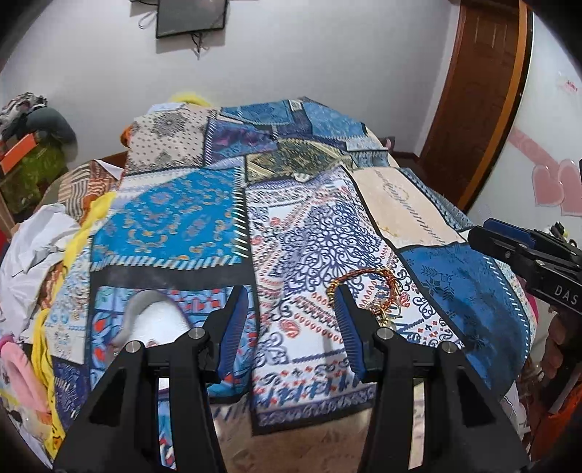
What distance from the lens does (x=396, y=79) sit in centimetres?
132.8

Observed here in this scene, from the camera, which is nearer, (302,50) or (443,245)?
(443,245)

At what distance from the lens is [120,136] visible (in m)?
0.517

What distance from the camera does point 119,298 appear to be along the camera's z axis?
182mm

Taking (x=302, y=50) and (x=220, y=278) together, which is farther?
(x=302, y=50)

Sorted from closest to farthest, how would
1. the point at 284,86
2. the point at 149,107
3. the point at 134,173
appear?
the point at 134,173, the point at 149,107, the point at 284,86

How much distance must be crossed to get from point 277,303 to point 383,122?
1.936 meters

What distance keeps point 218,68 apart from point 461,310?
1478 millimetres

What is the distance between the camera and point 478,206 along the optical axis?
94.1 centimetres

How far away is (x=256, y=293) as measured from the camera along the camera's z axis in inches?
8.62

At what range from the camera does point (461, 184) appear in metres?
1.417

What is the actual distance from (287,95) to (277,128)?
85.7cm

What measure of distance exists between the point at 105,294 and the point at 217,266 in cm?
14.2

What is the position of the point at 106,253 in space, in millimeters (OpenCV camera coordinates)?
(-230, 24, 206)

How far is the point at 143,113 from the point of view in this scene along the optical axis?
39.98 inches

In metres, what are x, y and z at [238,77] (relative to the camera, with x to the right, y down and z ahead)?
(-0.325, -0.958, 1.089)

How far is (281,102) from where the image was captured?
74.6cm

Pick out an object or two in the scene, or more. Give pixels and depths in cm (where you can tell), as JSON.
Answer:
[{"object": "white jewelry dish", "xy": [155, 320], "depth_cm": 16.0}, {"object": "yellow cloth", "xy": [84, 233]}, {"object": "white cloth", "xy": [33, 247]}, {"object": "patterned bedspread", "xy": [298, 237], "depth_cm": 25.8}, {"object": "wooden door", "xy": [472, 91]}]
